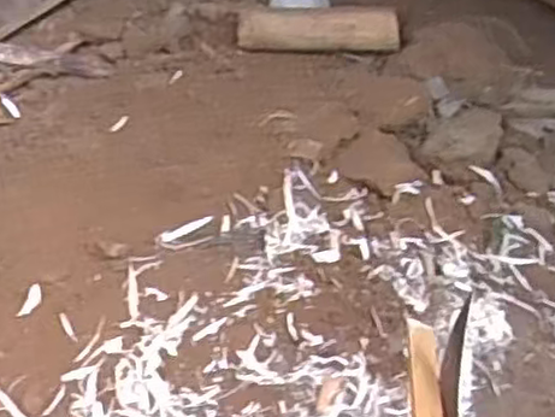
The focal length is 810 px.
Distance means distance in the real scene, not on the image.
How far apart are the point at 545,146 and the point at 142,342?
0.631 metres

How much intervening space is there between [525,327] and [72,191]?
0.578 metres

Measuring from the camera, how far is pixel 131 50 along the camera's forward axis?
1.182 meters

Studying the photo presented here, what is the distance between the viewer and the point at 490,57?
1.189 meters

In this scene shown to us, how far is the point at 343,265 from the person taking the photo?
90.5cm

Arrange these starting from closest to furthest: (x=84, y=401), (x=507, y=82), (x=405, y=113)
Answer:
(x=84, y=401) → (x=405, y=113) → (x=507, y=82)

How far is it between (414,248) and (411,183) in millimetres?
128

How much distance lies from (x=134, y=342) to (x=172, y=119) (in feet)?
1.218

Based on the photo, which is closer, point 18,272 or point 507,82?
point 18,272

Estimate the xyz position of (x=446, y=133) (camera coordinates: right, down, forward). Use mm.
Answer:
(225, -99, 1093)

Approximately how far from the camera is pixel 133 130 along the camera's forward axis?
1105 mm

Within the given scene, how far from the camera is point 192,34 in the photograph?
4.028 ft

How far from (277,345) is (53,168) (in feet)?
1.411

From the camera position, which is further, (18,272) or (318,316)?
(18,272)

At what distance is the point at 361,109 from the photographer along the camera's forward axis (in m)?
1.112

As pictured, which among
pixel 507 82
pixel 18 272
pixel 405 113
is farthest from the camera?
pixel 507 82

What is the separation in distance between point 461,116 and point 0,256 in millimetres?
628

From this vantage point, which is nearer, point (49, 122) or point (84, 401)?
point (84, 401)

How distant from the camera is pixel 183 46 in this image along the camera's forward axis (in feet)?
3.949

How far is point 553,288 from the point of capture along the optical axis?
929mm

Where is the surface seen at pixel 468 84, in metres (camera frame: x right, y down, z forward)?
(0.267, -0.171, 1.147)

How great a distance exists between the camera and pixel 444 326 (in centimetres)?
83.4

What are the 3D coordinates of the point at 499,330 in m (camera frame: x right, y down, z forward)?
(0.230, 0.127, 0.833)
